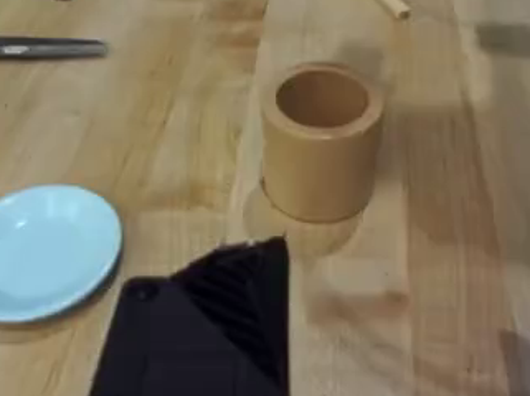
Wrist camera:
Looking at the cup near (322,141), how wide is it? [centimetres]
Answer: 5.4 cm
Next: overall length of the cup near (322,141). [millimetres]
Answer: 79 mm
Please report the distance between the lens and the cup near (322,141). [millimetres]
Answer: 263 mm
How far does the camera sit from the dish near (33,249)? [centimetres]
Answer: 28.6 cm
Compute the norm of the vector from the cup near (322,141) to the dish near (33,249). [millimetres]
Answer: 147 mm
